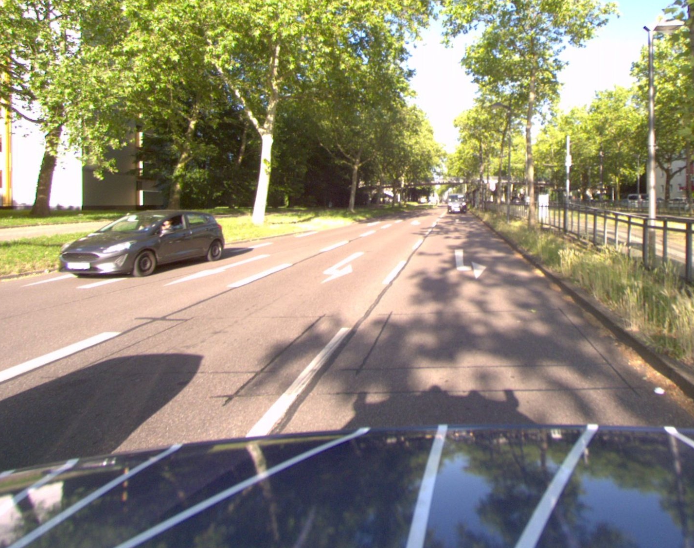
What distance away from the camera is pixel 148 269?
445 inches

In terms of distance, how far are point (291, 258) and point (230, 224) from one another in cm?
959

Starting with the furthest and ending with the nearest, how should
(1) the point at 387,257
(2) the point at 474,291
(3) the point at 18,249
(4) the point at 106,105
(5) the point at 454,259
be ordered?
1. (4) the point at 106,105
2. (3) the point at 18,249
3. (1) the point at 387,257
4. (5) the point at 454,259
5. (2) the point at 474,291

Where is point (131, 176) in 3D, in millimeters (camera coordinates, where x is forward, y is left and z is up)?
(45378, 19289, 9288)

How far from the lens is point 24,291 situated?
1077cm

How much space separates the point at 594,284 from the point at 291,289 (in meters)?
5.75

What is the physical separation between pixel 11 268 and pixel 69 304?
14.5 ft

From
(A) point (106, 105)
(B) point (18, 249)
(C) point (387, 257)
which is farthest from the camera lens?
(A) point (106, 105)

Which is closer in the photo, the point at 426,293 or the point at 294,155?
the point at 426,293

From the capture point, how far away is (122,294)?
998 cm

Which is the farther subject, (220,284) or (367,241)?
(367,241)

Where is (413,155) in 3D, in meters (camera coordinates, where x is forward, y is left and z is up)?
(49.72, -7.78, 13.57)

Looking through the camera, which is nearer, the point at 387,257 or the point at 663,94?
the point at 387,257

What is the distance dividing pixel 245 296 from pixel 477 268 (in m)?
5.08

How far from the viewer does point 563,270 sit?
23.4 feet

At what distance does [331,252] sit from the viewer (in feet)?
51.1

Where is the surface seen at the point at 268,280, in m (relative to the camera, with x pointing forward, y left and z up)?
(10.52, 1.60, -0.10)

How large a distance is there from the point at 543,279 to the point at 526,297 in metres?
1.26

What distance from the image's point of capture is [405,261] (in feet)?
40.3

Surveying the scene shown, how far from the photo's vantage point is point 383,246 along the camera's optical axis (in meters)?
16.2

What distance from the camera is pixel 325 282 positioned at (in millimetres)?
9946

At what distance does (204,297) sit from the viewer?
920 cm

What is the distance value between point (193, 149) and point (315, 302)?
34.3 metres
